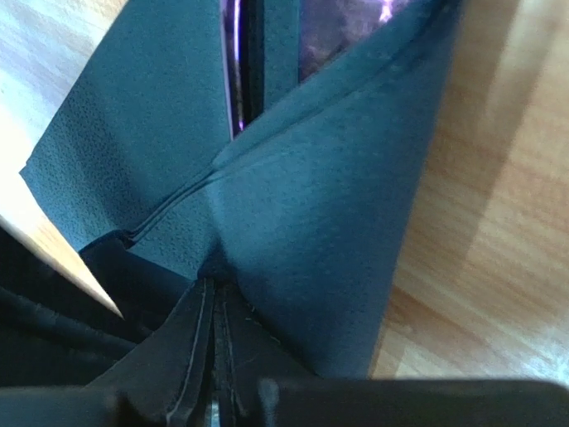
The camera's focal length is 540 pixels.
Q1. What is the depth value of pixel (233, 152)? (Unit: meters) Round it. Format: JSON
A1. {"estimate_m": 0.10}

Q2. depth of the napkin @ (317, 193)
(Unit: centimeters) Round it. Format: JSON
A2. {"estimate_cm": 9}

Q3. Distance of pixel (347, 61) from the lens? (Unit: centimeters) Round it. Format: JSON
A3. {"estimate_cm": 8}

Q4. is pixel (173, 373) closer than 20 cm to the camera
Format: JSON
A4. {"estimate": true}

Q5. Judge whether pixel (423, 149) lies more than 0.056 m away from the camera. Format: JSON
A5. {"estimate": true}

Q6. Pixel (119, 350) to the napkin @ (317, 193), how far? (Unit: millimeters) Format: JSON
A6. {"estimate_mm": 84}

